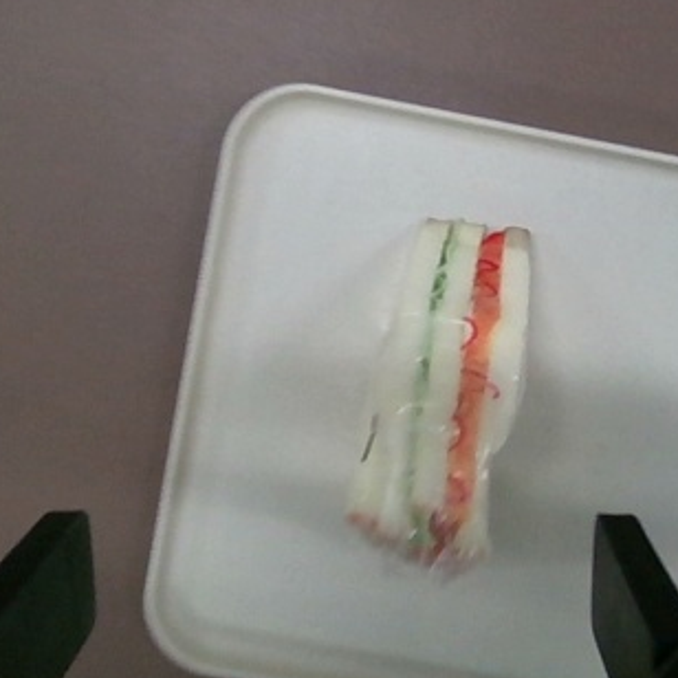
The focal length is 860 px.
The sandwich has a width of 6 centimeters.
